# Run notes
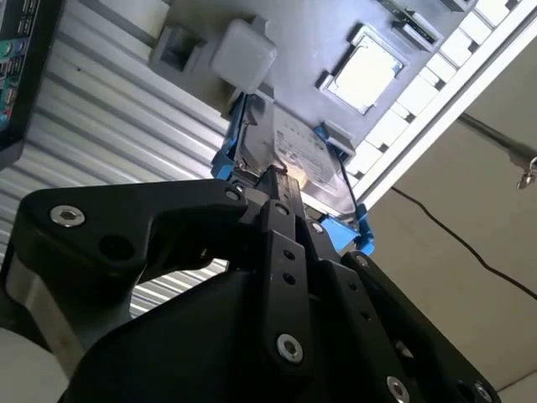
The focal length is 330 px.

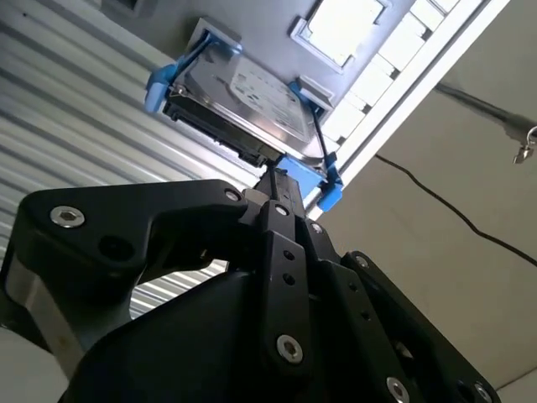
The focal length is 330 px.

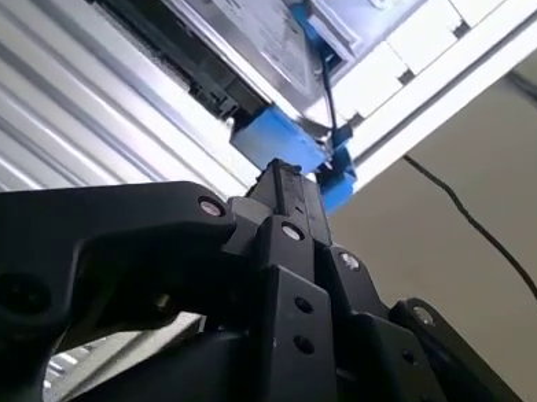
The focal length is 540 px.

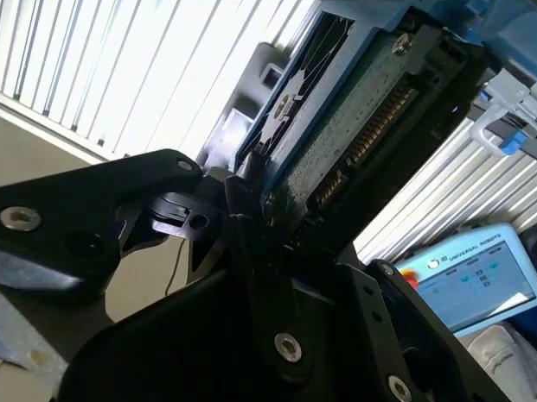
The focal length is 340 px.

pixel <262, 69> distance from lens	17.1 in
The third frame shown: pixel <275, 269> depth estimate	3.7 in
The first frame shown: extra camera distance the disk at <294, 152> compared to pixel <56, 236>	7.4 in
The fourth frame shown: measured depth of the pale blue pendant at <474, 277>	22.2 in
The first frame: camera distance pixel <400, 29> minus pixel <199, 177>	-4.1 in
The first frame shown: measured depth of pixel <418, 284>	65.2 in
